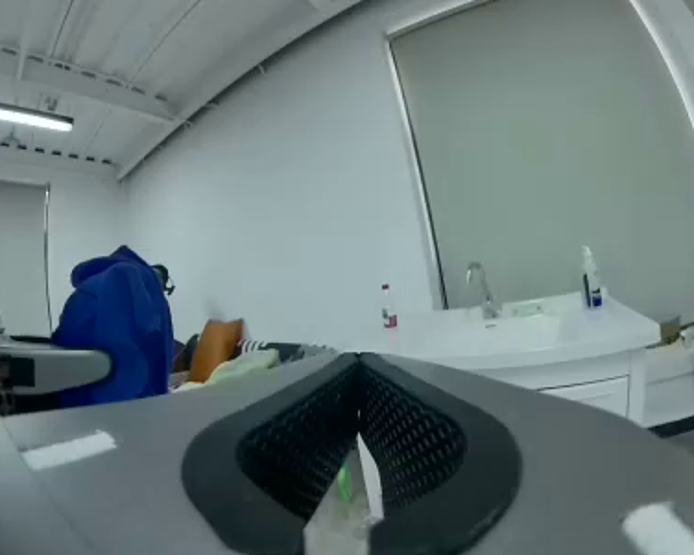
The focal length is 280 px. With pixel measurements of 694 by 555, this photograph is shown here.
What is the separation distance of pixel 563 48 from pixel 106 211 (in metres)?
4.90

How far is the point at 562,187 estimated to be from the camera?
1.09 meters

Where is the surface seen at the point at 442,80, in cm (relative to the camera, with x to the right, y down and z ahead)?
(54.6, -110.4, 127.6)

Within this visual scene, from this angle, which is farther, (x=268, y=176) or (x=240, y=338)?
(x=240, y=338)

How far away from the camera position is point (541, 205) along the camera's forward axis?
116.1 cm

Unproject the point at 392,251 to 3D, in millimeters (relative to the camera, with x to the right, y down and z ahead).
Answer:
(229, -127, 1406)

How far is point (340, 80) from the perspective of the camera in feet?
4.68

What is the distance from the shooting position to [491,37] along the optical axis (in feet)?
3.54

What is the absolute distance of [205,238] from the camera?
223.5 centimetres

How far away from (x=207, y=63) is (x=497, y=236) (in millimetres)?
2489

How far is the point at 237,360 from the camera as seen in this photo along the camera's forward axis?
5.182 ft

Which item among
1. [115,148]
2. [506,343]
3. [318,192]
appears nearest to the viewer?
[506,343]

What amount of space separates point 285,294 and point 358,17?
1.88m

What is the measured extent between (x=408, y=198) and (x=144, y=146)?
3.10m

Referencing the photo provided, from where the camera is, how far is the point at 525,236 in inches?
48.41

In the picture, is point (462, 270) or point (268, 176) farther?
point (268, 176)

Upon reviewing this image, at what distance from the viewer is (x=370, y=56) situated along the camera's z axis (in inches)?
51.61

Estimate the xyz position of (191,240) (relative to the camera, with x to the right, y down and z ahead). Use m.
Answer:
(-1.419, -0.289, 2.367)

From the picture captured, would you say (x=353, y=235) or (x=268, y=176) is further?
(x=268, y=176)

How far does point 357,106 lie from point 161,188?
2452 millimetres

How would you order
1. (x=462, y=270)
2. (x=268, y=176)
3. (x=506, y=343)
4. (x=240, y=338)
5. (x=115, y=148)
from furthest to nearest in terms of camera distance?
(x=115, y=148)
(x=240, y=338)
(x=268, y=176)
(x=462, y=270)
(x=506, y=343)

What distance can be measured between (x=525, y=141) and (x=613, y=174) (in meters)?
0.48

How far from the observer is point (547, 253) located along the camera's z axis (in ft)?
3.91
